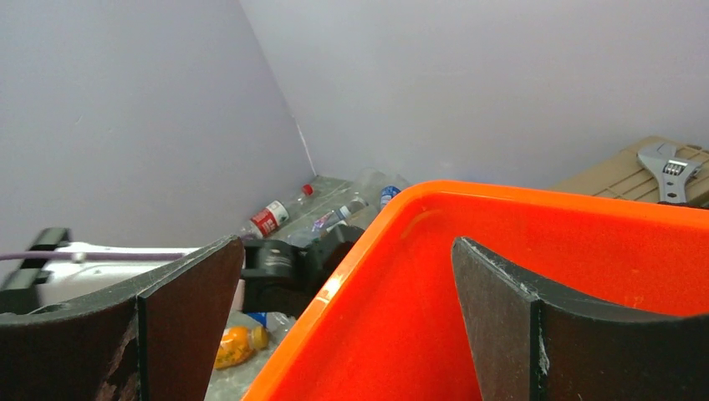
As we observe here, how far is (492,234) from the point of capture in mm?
316

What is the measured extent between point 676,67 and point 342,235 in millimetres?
503

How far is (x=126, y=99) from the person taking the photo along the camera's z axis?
2.385 feet

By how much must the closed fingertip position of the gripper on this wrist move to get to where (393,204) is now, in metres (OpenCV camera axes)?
(0.034, -0.014, 0.173)

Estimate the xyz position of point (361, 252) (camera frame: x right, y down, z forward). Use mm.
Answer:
(0, 43, 288)

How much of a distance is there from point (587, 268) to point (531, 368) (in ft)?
0.81

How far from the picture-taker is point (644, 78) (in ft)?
1.68

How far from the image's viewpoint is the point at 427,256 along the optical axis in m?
0.34

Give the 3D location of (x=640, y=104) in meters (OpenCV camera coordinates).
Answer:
(0.417, -0.142, 0.536)

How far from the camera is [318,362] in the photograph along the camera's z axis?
24.5cm

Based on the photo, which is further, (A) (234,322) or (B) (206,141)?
(B) (206,141)

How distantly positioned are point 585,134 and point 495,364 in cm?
63.1

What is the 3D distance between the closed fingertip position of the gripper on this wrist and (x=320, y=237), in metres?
0.74

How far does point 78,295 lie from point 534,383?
15.61 inches

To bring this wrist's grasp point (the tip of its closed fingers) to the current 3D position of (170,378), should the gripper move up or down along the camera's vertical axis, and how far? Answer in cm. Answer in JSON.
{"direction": "down", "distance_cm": 2.8}

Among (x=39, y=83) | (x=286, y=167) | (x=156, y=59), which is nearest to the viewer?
(x=39, y=83)

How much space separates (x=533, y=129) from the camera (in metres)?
0.66

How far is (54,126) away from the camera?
0.64 metres

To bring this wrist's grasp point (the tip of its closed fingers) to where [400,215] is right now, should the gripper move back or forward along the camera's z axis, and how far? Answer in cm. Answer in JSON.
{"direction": "forward", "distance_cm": 16.4}

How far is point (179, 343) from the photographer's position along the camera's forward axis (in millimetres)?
99

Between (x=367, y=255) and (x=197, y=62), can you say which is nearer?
(x=367, y=255)

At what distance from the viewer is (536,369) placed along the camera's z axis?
0.259ft

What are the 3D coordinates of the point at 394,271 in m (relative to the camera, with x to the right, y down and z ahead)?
(0.028, 0.062, 0.309)

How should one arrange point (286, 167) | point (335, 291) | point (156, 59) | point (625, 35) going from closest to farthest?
point (335, 291), point (625, 35), point (156, 59), point (286, 167)

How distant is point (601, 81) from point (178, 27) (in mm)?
824

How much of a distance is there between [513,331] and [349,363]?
0.20 m

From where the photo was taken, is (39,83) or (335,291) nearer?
(335,291)
